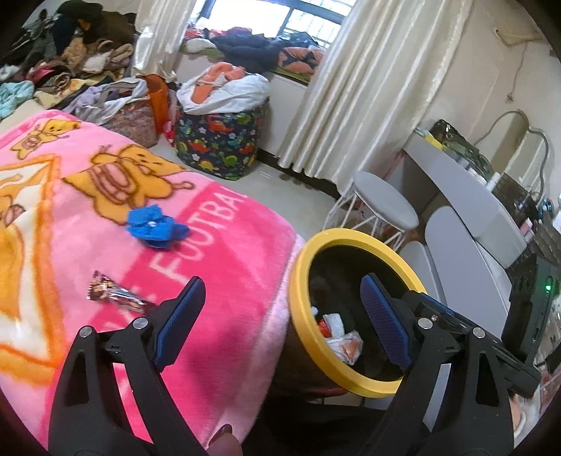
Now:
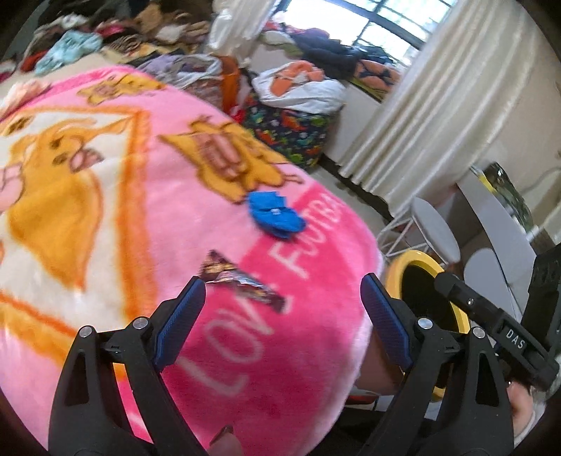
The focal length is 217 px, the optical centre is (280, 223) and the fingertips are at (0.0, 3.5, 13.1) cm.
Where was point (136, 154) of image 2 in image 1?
[46, 200]
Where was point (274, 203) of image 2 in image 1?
[151, 216]
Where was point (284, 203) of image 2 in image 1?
[162, 213]
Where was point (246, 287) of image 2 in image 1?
[121, 300]
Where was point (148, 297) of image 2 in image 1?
[58, 318]
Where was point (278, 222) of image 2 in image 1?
[149, 234]
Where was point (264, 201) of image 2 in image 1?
[142, 216]
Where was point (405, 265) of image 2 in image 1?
[320, 247]
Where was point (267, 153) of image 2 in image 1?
[160, 167]
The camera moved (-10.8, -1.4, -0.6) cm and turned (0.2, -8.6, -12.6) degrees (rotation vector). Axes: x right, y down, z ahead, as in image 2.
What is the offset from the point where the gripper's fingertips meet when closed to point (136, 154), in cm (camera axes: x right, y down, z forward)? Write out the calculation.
Same point in image 1: (46, 200)
Lens distortion: too large to triangulate
Estimated depth ≈ 21.1 cm
Right of the camera ≈ -17.5 cm
Down from the camera ≈ -8.4 cm
From the fingertips = (right, down, depth) − fingertips = (-17.5, -8.4, 21.1) − (0.0, 3.5, 13.1) = (-17.5, -11.9, 8.0) cm
If I closed now, would that point be between the fingertips? no
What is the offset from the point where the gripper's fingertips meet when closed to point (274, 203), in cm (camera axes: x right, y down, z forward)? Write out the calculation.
Same point in image 1: (151, 216)
Lens distortion: too large to triangulate
Estimated depth ≈ 25.1 cm
Right of the camera = (x − centre x) × depth ÷ focal length = (274 − 280) × 25.1 ÷ 217 = -0.7 cm
Down from the camera = (y − centre y) × depth ÷ focal length = (203 − 223) × 25.1 ÷ 217 = -2.3 cm
From the fingertips = (right, down, depth) − fingertips = (-0.7, -2.3, 25.1) − (0.0, 3.5, 13.1) = (-0.7, -5.8, 12.0) cm
If I closed now, would that point be between the fingertips? no
